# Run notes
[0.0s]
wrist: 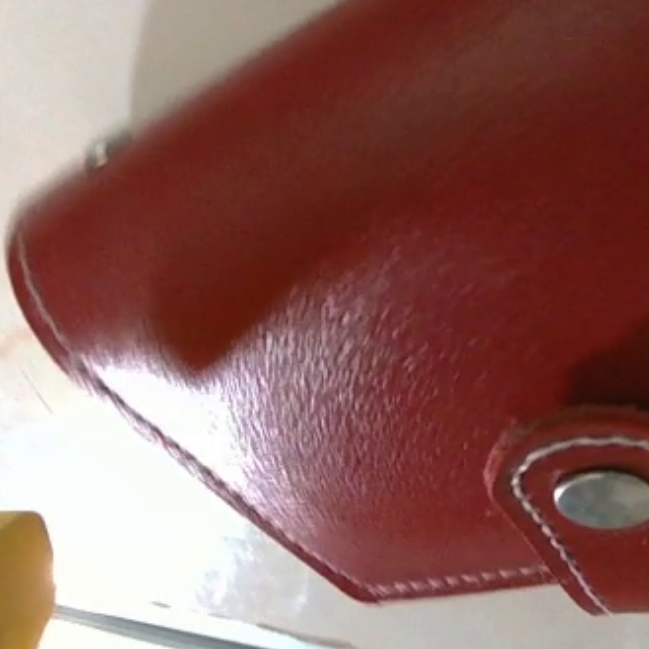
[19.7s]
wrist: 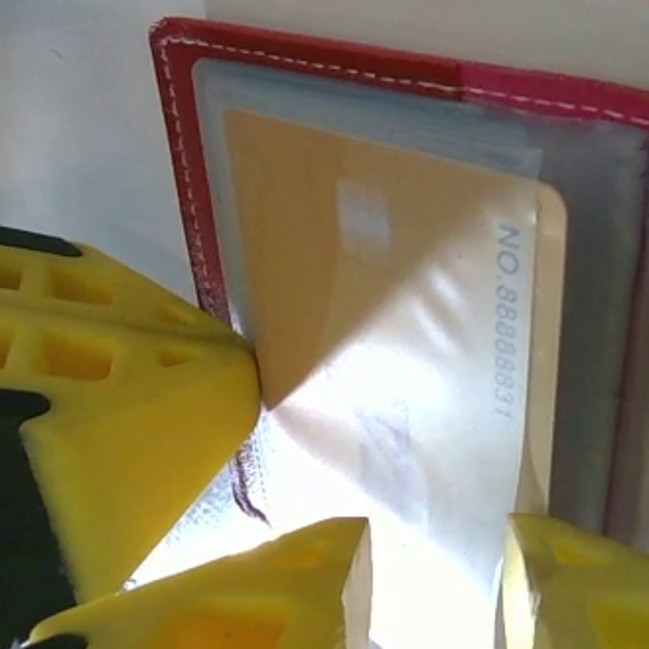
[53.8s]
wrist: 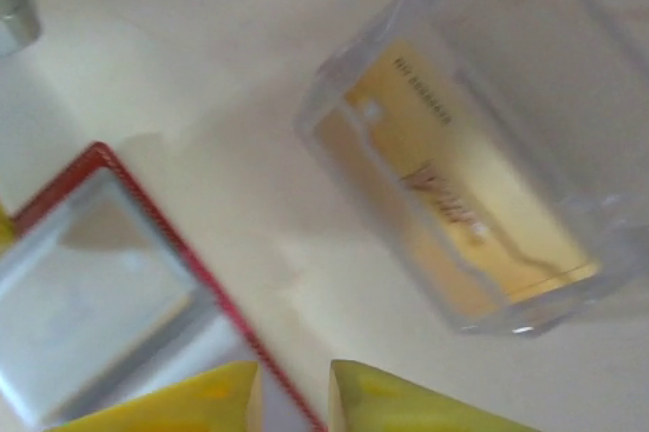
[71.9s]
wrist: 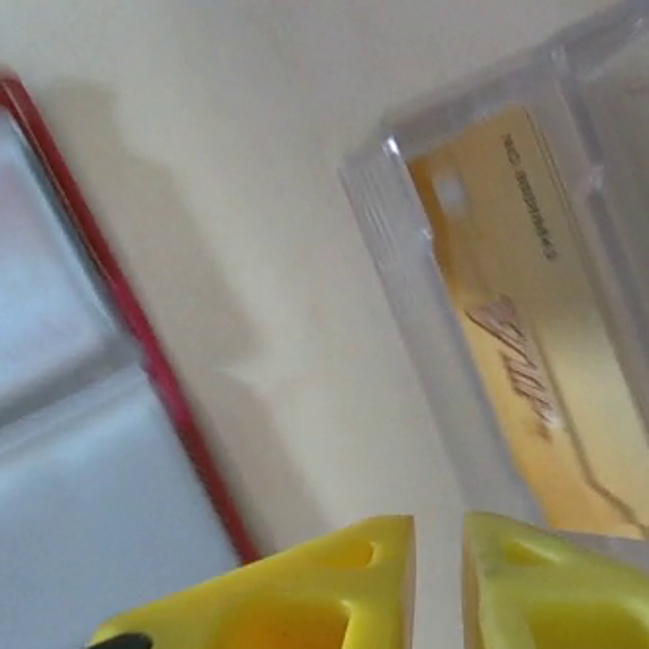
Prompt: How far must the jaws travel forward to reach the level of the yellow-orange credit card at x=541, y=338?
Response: Roughly 6.6 centimeters.

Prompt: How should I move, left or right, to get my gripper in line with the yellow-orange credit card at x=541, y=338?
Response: Easy: right.

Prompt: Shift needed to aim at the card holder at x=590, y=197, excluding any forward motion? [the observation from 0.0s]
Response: Just 1.2 centimeters to the right and 5.0 centimeters up.

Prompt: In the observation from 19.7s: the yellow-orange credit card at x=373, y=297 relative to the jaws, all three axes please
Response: It needs 0.9 centimeters to the left, 2.5 centimeters up and 1.9 centimeters forward.

